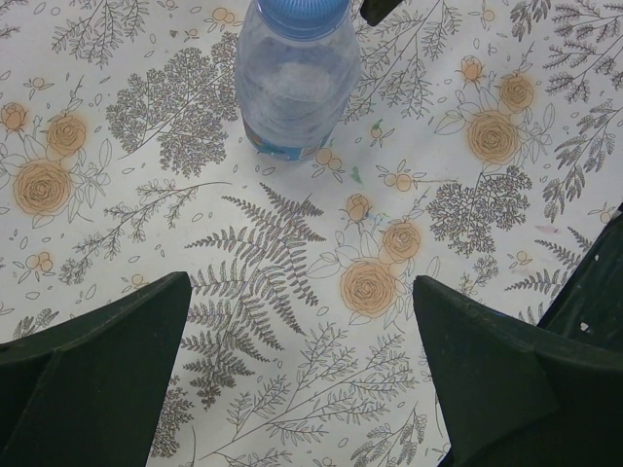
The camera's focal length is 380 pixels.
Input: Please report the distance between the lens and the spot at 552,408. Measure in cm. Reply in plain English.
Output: The estimated depth of the spot at 552,408 from the camera is 6.6cm.
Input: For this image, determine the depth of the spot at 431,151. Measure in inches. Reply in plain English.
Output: The spot at 431,151 lies at roughly 11.0in from the camera.
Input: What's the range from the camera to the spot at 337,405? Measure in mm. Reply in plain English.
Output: From where the picture was taken, the spot at 337,405 is about 260mm away.
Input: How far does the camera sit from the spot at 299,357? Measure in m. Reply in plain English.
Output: The spot at 299,357 is at a depth of 0.262m.
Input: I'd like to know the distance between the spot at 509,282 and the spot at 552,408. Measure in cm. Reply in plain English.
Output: Measured point to point, the spot at 509,282 and the spot at 552,408 are 23.4cm apart.
